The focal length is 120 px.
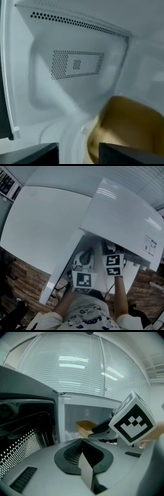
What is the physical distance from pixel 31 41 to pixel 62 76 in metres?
0.104

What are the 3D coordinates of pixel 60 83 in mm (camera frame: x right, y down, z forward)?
(-43, 3, 225)

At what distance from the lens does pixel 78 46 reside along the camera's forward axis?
208mm

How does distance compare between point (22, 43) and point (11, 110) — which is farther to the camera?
point (11, 110)

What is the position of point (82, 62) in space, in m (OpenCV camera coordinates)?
(0.002, -0.042, 0.241)

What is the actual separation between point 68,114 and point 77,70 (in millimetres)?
94

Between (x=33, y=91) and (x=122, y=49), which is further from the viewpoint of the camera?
(x=122, y=49)

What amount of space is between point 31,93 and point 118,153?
0.146 m

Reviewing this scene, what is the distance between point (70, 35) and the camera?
172 mm

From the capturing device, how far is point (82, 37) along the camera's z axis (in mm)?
189

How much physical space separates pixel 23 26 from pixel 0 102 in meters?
0.110

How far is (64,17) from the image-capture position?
13.6 cm

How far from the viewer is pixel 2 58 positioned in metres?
0.121

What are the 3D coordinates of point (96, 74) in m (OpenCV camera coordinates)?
(0.037, -0.019, 0.288)

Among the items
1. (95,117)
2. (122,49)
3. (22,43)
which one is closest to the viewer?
(22,43)

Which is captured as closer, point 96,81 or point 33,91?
point 33,91

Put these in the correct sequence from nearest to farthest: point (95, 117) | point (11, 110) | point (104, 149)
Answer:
point (104, 149) < point (11, 110) < point (95, 117)

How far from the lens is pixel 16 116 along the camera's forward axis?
0.164 meters

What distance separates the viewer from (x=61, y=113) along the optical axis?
0.713 feet

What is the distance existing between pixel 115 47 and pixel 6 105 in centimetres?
25.4

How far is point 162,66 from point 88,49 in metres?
0.181

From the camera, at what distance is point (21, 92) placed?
0.490 ft

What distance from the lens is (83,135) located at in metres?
0.189
